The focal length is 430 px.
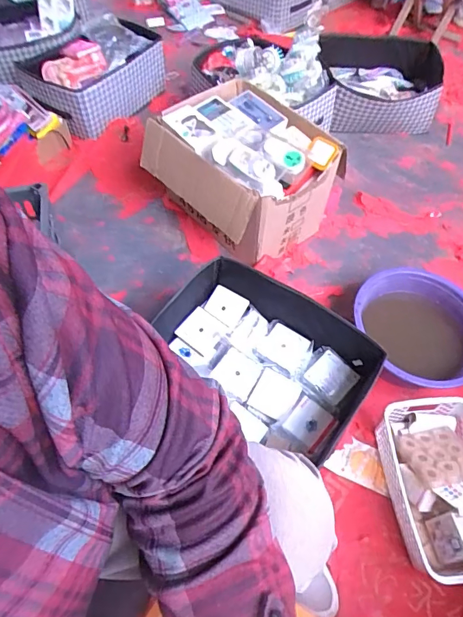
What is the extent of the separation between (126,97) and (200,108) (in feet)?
1.97

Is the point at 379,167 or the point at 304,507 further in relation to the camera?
the point at 379,167

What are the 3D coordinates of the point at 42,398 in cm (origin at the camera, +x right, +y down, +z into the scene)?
(-8.8, 4.2, 19.8)

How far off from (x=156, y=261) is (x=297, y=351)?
0.49 meters

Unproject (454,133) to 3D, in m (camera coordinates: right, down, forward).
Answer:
(0.784, -0.616, 1.495)

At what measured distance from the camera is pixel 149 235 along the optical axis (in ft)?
4.04

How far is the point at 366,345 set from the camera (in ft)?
2.63

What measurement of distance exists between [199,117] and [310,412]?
0.75m

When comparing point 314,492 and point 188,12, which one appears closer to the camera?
point 314,492

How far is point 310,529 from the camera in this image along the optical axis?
369 mm

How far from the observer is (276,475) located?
37.8 cm

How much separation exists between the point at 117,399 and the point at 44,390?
2.08 inches

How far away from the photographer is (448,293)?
3.267 ft

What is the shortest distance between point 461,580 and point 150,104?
5.588 feet

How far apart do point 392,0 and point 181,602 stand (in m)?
2.63

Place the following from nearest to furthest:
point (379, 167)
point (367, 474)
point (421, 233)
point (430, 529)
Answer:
point (430, 529) → point (367, 474) → point (421, 233) → point (379, 167)

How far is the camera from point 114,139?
151.8 cm

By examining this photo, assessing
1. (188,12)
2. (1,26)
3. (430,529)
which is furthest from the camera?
(188,12)

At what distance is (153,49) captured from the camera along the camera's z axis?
153.4 centimetres

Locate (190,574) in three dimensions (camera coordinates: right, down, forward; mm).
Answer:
(-28, 185, 296)

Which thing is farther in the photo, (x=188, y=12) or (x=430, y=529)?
(x=188, y=12)

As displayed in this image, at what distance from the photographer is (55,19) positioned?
174.6cm

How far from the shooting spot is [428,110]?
1413mm
